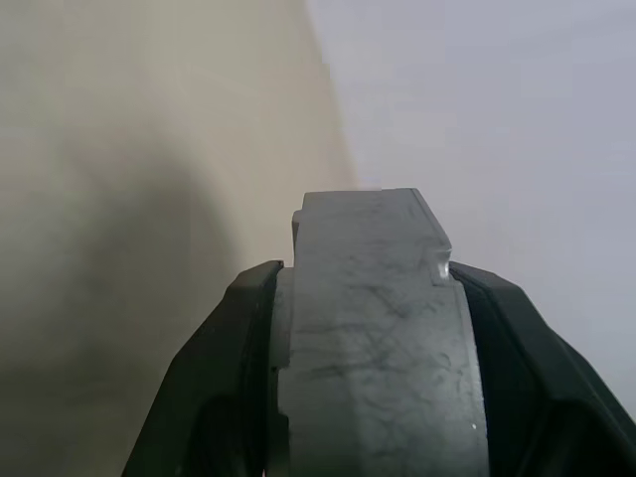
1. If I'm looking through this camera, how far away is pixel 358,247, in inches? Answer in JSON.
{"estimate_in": 3.1}
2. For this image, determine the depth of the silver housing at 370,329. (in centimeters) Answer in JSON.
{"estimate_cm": 6.4}
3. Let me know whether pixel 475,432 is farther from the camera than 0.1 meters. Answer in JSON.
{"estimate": false}
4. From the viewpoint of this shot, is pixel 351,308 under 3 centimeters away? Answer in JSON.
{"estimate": false}
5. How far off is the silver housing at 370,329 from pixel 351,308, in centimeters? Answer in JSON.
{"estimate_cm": 0.5}
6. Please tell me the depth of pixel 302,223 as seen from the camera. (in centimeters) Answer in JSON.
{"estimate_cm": 8.6}
